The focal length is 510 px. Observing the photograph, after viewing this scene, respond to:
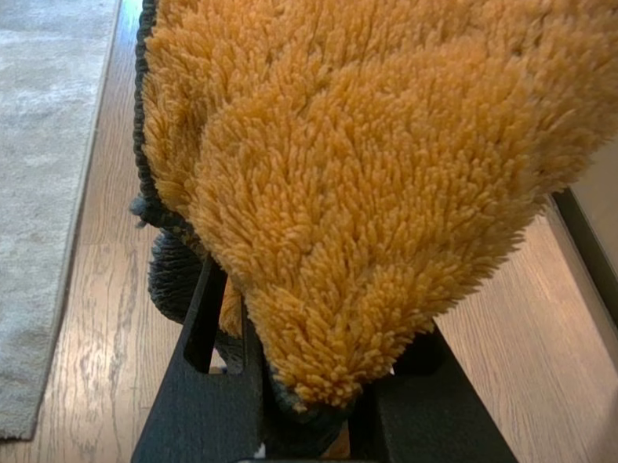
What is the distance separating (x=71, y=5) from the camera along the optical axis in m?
1.265

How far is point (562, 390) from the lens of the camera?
774 millimetres

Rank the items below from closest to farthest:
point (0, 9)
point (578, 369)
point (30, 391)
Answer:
point (30, 391)
point (578, 369)
point (0, 9)

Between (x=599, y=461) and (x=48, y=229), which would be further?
(x=48, y=229)

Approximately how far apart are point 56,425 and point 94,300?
0.665 feet

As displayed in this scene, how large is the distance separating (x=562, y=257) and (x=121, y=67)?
1001mm

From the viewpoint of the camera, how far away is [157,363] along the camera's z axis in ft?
2.459

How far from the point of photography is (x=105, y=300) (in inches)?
31.59

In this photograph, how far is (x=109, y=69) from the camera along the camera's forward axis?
3.711 feet

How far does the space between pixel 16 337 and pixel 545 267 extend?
881 millimetres

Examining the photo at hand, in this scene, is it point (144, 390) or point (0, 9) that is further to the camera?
point (0, 9)

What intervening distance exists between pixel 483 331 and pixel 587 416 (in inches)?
6.86

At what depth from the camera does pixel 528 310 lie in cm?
85.3

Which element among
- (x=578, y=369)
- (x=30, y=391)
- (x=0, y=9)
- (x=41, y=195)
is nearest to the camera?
(x=30, y=391)

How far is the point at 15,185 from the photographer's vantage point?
2.994ft

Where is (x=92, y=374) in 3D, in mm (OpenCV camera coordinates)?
(-332, 218, 732)

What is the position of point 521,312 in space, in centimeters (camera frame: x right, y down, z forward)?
(33.7, 13.1, 84.8)

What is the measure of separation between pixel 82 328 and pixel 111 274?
0.344 feet

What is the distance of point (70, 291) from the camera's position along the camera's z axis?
805 mm

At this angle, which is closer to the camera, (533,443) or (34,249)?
(533,443)

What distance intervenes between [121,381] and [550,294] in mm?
701

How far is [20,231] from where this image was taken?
0.856 metres

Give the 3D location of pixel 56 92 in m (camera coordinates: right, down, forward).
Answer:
(-0.568, -0.312, 1.068)
